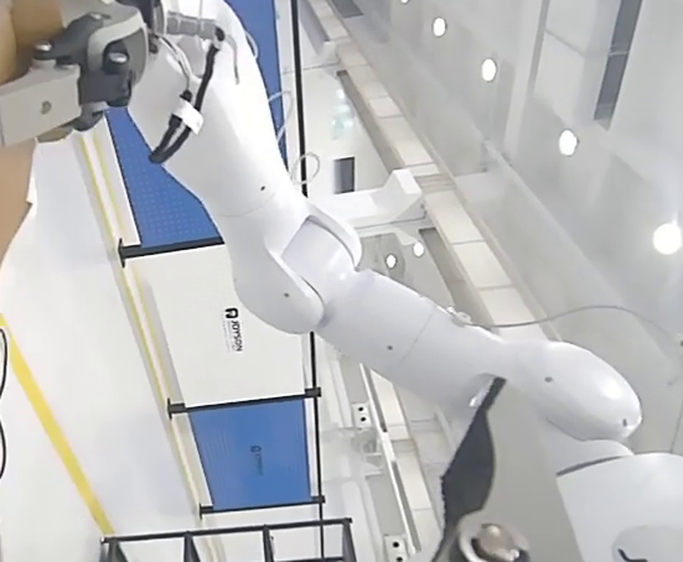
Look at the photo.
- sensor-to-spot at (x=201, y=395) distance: 420 cm.
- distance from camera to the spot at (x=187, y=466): 416 cm.
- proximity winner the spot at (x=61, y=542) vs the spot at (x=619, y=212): The spot at (x=61, y=542).
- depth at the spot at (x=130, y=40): 28 cm.
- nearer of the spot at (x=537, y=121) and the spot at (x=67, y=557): The spot at (x=67, y=557).
